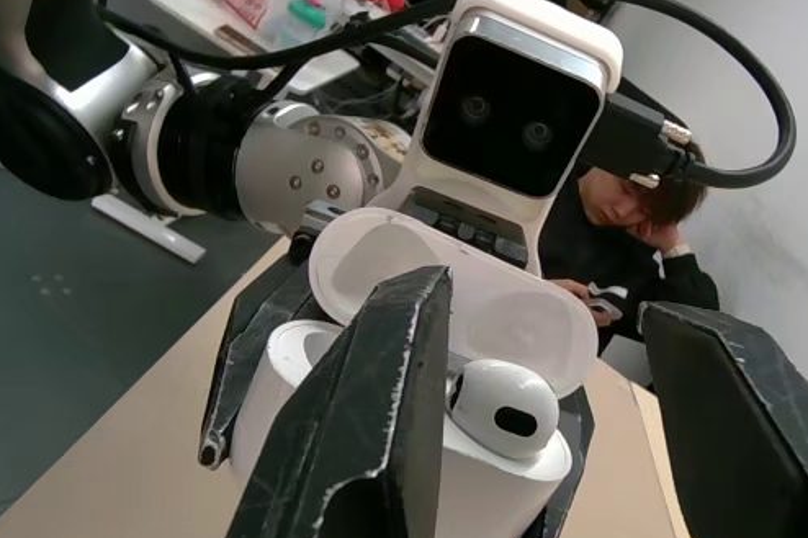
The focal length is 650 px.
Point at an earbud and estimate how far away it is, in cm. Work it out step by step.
Position in the image: (502, 404)
Endpoints: (456, 383), (553, 431)
Apparent size = √((553 − 456)² + (431 − 383)²) = 108 px
Actual size ≈ 1.7 cm
Distance from the camera = focal length × actual size ÷ apparent size = 650 × 1.7 ÷ 108 = 10.2 cm
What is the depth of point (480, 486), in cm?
10.2
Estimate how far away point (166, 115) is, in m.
0.28
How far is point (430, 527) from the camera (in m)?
0.07
